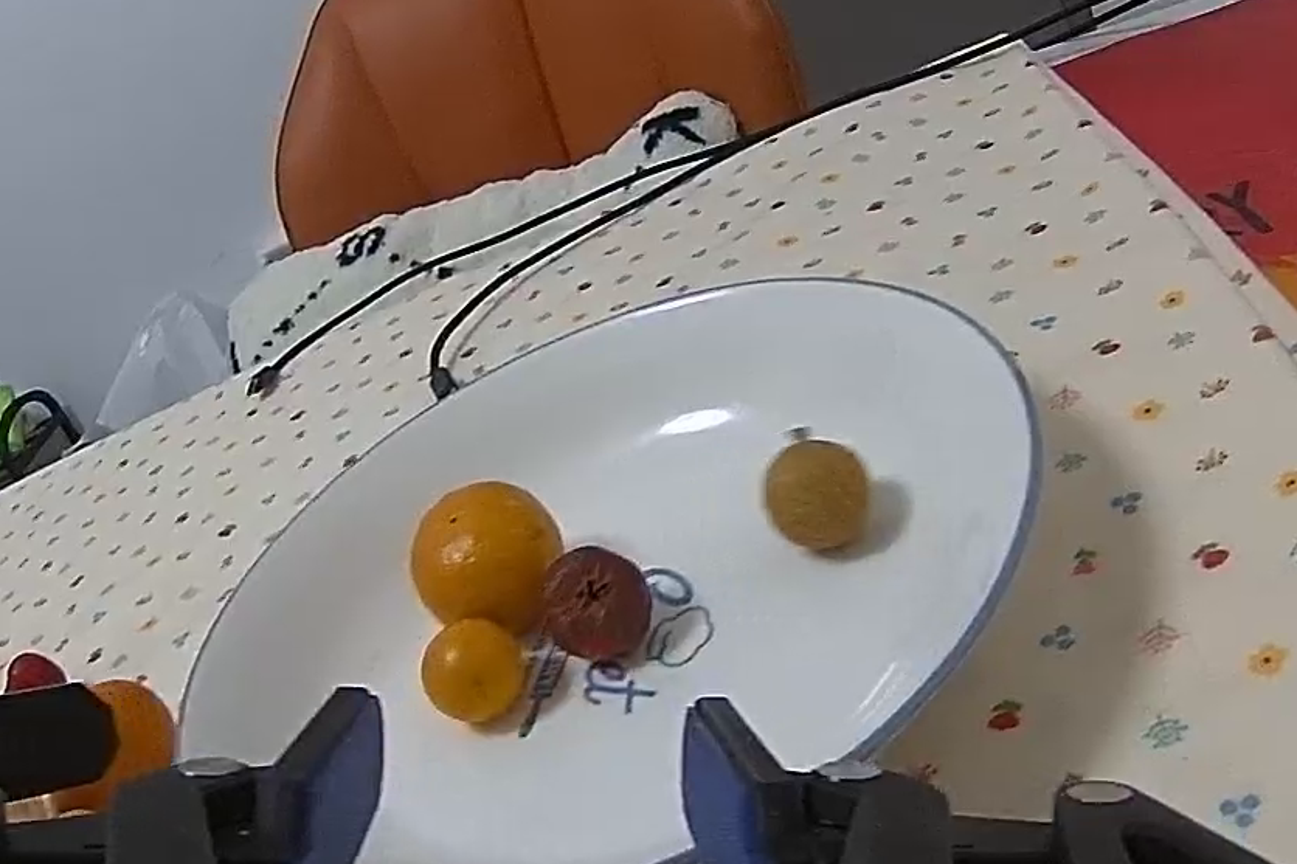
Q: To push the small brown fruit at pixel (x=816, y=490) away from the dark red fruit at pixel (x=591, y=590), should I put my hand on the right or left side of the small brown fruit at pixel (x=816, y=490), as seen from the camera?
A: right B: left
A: B
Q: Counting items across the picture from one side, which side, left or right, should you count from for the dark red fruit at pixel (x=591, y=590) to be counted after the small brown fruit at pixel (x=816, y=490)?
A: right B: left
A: A
